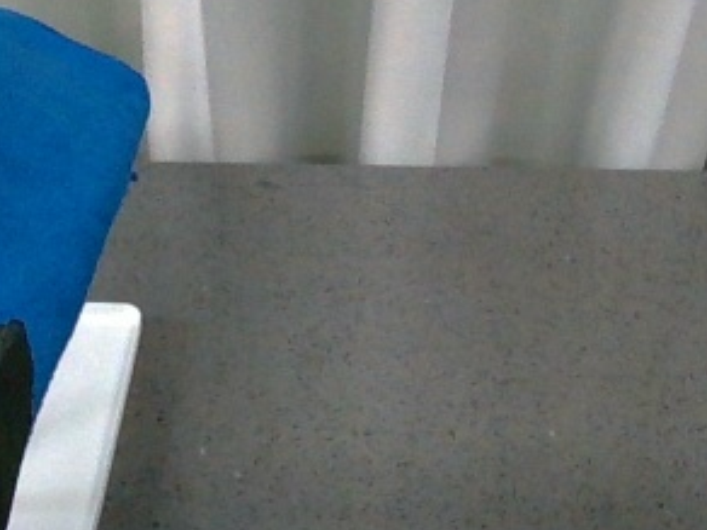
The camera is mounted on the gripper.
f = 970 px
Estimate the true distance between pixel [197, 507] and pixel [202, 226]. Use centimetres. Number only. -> 21.1
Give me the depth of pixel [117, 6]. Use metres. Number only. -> 0.615
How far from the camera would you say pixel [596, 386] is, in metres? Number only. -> 0.495
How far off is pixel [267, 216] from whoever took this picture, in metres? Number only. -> 0.601
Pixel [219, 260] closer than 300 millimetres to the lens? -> No
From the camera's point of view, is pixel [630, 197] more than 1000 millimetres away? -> No
